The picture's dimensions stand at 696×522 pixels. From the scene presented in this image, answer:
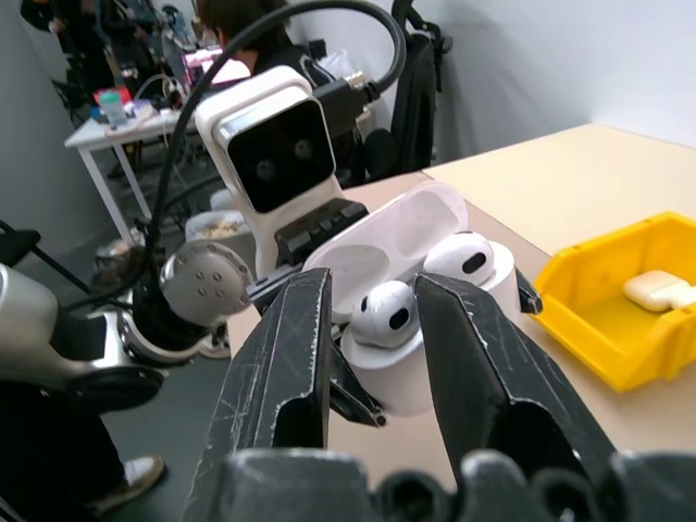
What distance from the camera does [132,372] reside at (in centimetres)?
31.5

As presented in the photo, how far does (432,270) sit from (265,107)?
94 mm

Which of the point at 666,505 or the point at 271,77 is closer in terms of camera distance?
the point at 666,505

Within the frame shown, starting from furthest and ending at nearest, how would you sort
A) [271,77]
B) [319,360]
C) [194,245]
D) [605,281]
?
[605,281] → [194,245] → [271,77] → [319,360]

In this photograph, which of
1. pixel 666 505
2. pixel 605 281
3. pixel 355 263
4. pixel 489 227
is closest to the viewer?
pixel 666 505

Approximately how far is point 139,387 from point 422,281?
0.297 metres

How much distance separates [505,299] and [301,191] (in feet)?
0.317

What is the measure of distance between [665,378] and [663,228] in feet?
0.458

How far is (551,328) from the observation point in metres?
0.365

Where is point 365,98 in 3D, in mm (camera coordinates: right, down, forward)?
(10, -73, 195)

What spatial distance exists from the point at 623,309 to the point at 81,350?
0.453m

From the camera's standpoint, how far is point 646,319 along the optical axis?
37.8cm

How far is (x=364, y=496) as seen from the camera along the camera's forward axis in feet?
0.142

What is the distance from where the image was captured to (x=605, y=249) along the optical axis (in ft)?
1.205

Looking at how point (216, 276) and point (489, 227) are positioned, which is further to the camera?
point (489, 227)

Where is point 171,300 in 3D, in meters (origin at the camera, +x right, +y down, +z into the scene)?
(-0.114, 0.027, 0.285)

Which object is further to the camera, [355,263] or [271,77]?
[271,77]

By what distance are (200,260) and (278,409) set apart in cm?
22.5

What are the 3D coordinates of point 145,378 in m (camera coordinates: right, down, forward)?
(-0.150, 0.090, 0.323)

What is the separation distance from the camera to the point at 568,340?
1.146 feet

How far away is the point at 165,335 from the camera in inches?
12.09

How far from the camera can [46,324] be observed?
28.2cm

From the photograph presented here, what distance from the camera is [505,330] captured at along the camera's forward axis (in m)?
0.071
